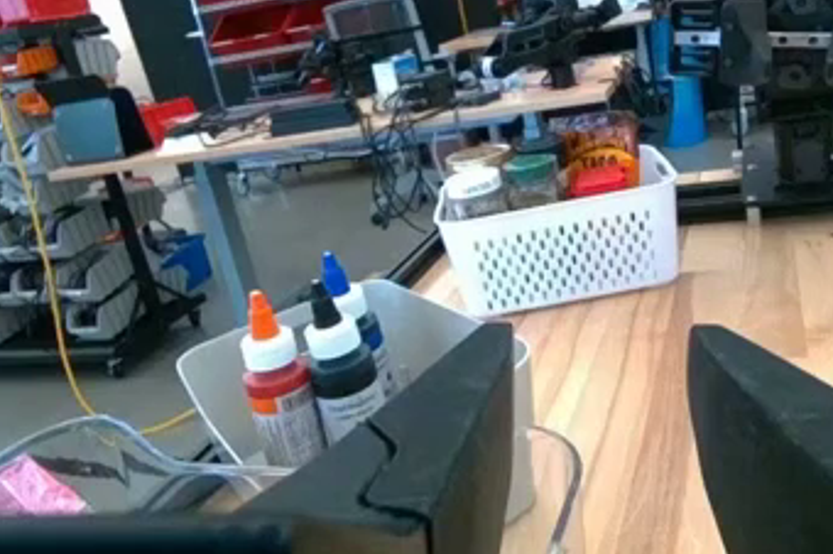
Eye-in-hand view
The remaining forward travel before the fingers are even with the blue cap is 32.3 centimeters.
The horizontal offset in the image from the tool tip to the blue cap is 12.6 centimeters left.
